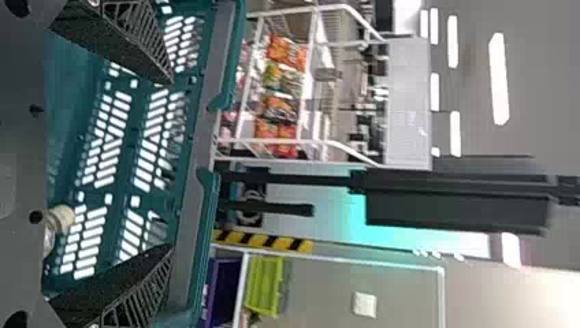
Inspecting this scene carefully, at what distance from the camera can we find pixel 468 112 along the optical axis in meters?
4.981

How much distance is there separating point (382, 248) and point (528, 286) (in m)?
0.804

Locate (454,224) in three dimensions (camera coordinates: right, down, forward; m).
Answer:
(0.686, 0.266, 1.264)

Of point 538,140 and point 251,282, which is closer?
point 251,282

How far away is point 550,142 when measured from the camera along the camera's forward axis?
282.4 cm

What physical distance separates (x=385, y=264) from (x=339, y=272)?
1.209 feet

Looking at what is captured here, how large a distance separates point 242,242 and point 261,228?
0.569ft

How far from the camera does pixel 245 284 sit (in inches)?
69.77

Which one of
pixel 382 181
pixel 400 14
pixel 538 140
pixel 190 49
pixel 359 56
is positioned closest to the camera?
pixel 190 49

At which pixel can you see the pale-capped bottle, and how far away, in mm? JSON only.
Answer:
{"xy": [62, 217], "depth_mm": 383}

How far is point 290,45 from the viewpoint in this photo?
1595 mm

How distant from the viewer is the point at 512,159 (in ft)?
4.209

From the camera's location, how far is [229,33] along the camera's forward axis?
406 millimetres

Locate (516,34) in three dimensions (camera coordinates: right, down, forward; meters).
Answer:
(2.786, -1.608, 3.695)

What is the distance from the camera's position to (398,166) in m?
1.323

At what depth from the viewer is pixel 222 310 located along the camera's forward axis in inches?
67.95

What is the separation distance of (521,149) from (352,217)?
250.7 cm

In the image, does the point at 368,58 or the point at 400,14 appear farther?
the point at 368,58
